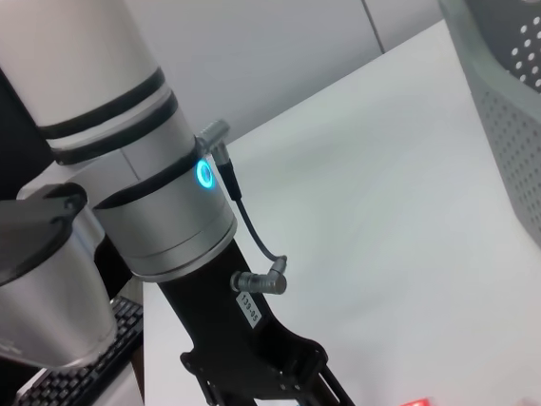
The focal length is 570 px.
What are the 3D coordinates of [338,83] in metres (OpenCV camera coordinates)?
(0.083, -0.146, 0.701)

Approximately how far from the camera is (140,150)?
0.244m

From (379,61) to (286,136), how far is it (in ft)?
0.489

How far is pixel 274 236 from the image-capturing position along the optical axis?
535mm

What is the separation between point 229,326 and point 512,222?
8.99 inches

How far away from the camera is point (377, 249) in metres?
0.454

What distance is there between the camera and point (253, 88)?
74.3 centimetres

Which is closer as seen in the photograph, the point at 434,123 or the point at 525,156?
the point at 525,156

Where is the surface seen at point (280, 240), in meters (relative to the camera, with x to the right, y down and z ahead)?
(0.009, 0.034, 0.526)

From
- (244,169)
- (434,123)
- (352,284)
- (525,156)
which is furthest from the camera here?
(244,169)

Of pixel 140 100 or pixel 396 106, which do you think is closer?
pixel 140 100

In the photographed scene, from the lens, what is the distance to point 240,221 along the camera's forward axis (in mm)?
585

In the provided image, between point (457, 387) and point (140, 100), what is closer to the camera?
point (140, 100)

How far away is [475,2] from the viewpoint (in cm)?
35.3

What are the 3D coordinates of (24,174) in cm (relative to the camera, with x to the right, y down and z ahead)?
(-28.4, -3.3, 68.1)

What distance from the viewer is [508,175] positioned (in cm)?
36.1

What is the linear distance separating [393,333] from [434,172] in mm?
163

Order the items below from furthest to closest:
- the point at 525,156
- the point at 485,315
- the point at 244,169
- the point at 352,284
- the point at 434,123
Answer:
the point at 244,169
the point at 434,123
the point at 352,284
the point at 485,315
the point at 525,156

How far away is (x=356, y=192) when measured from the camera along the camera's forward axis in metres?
0.523

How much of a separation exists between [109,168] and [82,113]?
25 millimetres

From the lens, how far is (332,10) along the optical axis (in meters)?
0.707

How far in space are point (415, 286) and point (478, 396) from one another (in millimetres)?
96

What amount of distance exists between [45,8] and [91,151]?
2.23 inches
